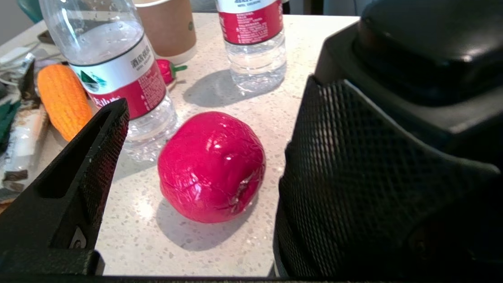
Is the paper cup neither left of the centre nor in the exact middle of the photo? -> No
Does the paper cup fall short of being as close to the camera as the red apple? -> Yes
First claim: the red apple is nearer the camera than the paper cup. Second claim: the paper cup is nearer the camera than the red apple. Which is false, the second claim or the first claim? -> The second claim
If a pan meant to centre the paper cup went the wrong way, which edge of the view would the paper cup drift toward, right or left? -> Left
